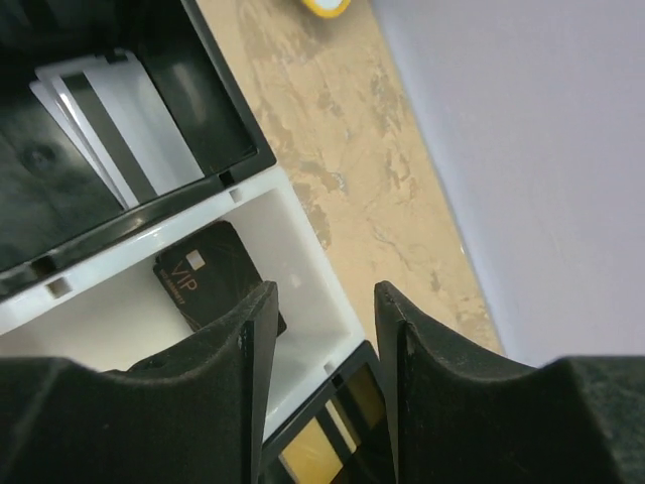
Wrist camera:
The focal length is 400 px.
The surface at [194, 218] lies at a distance from the surface at [398, 282] of about 24.8 cm.
In this photo, of the surface at [350, 419] and the surface at [398, 282], the more distant one is the surface at [398, 282].
Of the surface at [213, 282] and the surface at [42, 207], the lower depth value goes to the surface at [42, 207].
Measured from the camera, the surface at [194, 218] is 18.9 cm away.
Of the surface at [120, 330] and the surface at [304, 56], nearest the camera position is the surface at [120, 330].
The segment joining the surface at [120, 330] and the surface at [304, 56] has a length of 26.7 cm.
